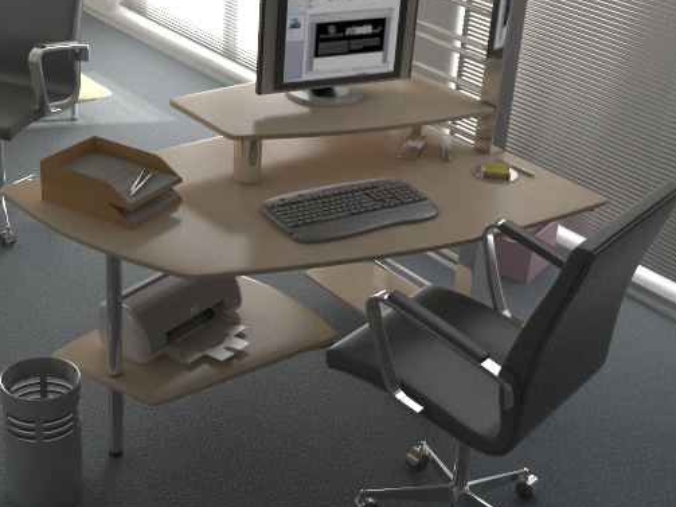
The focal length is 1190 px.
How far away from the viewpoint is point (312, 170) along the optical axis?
3.53 meters

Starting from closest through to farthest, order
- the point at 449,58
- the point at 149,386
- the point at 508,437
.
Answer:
the point at 508,437, the point at 149,386, the point at 449,58

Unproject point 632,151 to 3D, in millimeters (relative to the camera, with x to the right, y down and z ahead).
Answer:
(1094, -381, 4473)

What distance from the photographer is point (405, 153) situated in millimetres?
3682

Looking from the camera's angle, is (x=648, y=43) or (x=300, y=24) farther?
(x=648, y=43)

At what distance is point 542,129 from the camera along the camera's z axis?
4785mm

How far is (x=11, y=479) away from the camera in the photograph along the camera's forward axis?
317 cm

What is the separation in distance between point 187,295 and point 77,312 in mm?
815

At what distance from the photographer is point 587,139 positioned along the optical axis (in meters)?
4.62

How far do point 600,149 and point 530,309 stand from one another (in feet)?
2.31

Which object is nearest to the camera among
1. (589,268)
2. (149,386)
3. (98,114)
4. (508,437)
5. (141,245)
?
(589,268)

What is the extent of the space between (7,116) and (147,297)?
1.23 metres

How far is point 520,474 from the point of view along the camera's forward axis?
3.38 metres

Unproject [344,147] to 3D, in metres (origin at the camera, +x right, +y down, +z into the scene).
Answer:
(0.02, -0.33, 3.71)

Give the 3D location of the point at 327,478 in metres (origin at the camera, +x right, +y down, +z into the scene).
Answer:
(-0.03, 0.64, 3.42)

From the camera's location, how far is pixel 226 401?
3.72 m

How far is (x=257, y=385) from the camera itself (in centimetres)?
381

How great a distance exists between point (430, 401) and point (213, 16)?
13.0 ft

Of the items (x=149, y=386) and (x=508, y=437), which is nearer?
(x=508, y=437)

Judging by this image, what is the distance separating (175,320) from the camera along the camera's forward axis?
3.40 m

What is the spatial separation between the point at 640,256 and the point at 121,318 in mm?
1366

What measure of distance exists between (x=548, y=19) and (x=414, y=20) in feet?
3.82

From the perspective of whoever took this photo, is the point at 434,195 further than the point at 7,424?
Yes
